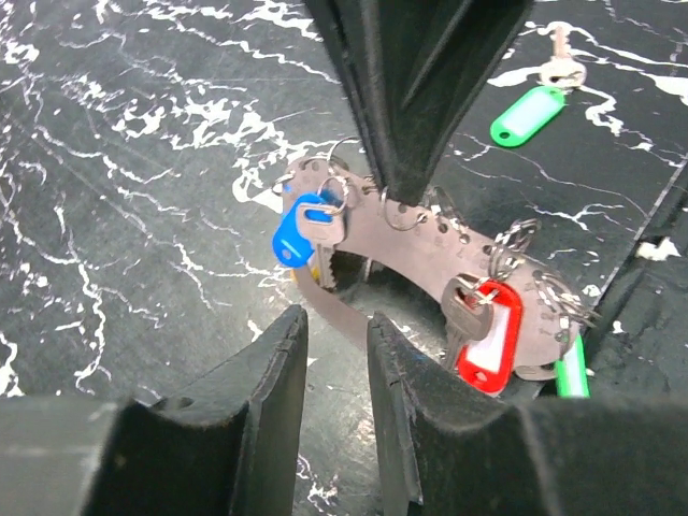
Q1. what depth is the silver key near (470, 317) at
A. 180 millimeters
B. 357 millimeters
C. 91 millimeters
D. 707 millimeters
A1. A

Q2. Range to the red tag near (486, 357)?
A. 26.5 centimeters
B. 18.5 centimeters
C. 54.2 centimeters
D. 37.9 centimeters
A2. B

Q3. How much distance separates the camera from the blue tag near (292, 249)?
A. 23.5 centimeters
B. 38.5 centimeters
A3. A

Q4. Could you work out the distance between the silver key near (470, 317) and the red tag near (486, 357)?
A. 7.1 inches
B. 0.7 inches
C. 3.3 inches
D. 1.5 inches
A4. B

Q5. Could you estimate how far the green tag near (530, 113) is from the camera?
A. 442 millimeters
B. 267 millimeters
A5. B

